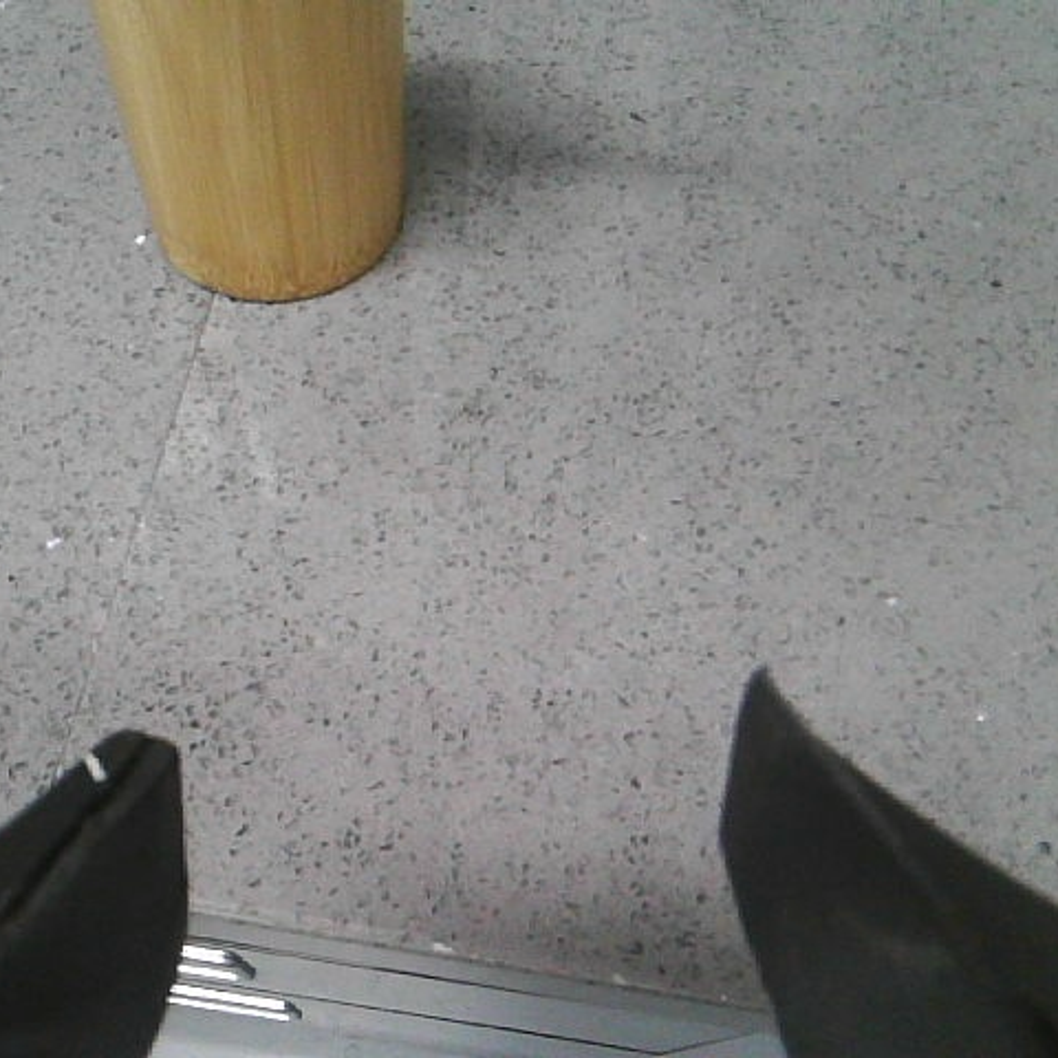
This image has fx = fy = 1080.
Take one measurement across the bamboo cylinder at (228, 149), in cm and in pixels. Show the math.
Real span: about 7.5 cm
Edge pixels: (133, 149), (402, 149)
Apparent span = 402 - 133 = 269 px
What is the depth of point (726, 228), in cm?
34.8
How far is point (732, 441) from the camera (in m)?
0.307
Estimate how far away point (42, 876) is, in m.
0.084
